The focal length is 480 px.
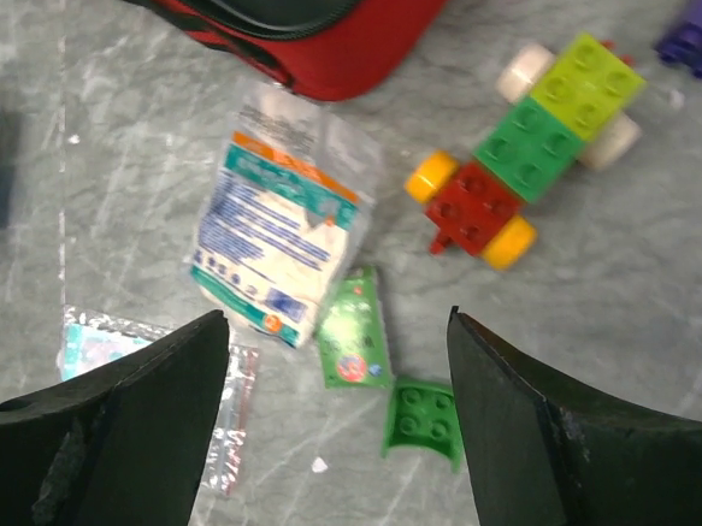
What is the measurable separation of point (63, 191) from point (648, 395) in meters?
0.35

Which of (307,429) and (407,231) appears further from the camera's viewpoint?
(307,429)

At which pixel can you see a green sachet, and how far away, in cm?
(355, 331), 24.3 cm

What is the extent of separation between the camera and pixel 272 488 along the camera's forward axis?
28.0cm

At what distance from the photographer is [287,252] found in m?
0.25

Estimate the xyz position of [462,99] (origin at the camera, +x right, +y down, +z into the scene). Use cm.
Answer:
(5.7, -8.3, 24.0)

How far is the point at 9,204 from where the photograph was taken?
30.1 cm

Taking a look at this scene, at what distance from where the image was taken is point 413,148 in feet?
0.81

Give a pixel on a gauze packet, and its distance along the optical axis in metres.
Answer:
(278, 235), 0.248 metres

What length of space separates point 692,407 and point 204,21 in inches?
11.34

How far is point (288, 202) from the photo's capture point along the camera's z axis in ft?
0.81

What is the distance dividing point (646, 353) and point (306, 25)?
0.22m

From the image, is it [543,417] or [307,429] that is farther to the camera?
[307,429]

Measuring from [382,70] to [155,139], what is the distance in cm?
14.0

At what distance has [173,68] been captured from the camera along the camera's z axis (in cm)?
27.0

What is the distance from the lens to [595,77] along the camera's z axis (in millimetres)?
183

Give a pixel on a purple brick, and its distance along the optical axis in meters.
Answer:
(694, 31), 0.194 meters

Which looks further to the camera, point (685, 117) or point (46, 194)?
point (46, 194)

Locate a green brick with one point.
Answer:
(428,424)

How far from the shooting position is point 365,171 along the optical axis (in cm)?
22.2

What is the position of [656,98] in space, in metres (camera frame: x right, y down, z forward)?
(0.146, -0.079, 0.223)
